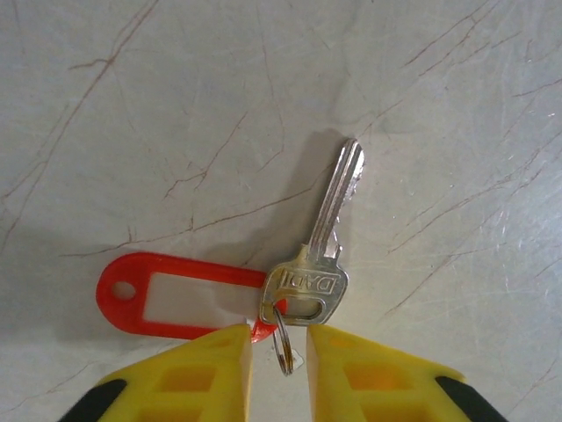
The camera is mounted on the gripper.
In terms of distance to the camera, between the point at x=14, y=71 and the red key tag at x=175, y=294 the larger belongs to the red key tag at x=175, y=294.
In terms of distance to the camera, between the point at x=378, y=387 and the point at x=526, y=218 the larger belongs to the point at x=526, y=218.
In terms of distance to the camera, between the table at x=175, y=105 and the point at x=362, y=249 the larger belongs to the point at x=362, y=249.
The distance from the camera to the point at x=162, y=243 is eight centimetres.
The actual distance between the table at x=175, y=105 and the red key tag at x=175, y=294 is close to five centimetres.
